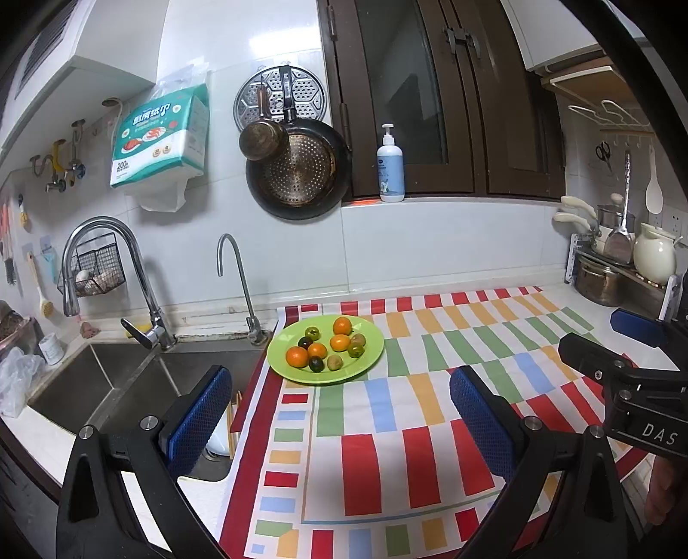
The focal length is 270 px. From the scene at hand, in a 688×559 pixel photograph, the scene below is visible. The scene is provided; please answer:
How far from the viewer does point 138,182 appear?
0.413 meters

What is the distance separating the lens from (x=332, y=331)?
55.6 cm

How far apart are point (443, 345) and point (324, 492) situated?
34.4cm

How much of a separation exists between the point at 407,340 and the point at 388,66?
0.684 metres

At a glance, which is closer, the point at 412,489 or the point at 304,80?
the point at 412,489

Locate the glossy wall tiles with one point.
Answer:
(280, 34)

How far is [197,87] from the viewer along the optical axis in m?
0.385

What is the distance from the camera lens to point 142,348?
58.2cm

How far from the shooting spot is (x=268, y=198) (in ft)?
1.720

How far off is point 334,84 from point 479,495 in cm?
81.8

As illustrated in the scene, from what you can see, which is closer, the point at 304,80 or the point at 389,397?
the point at 389,397

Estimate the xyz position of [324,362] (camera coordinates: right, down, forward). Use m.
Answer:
(-0.029, 0.125, 0.459)

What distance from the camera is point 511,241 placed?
60.9cm

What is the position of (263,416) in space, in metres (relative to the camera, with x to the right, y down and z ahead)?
(-0.116, 0.186, 0.353)

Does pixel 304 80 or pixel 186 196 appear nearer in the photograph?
pixel 304 80

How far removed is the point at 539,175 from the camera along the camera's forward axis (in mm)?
592

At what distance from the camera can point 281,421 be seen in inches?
13.50

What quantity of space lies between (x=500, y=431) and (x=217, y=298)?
0.697 m
